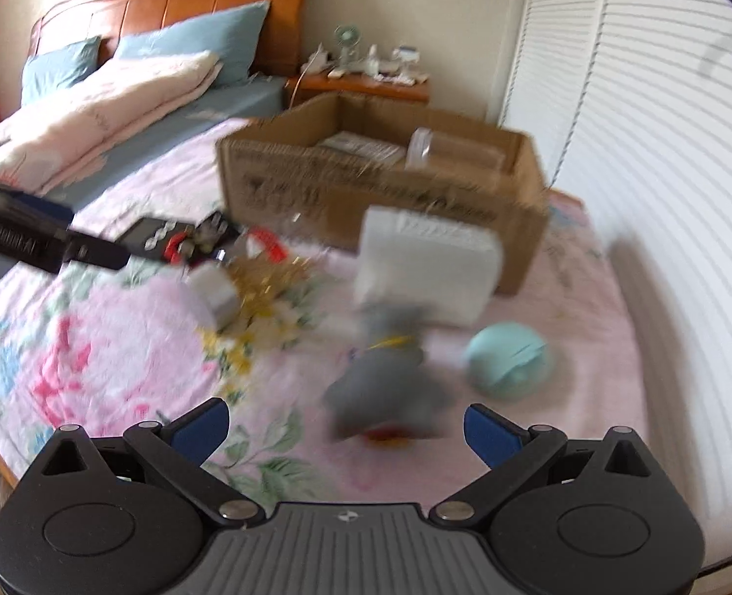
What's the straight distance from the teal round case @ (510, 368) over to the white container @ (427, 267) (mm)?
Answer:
Somewhere around 75 millimeters.
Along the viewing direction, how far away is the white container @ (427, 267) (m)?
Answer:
Estimated at 0.208 meters.
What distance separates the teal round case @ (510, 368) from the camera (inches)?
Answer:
Somewhere near 7.6 inches.
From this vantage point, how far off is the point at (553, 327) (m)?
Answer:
Close to 0.245 meters.
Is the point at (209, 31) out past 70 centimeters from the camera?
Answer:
yep
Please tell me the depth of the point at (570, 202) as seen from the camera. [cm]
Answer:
Maybe 42.6 centimeters.
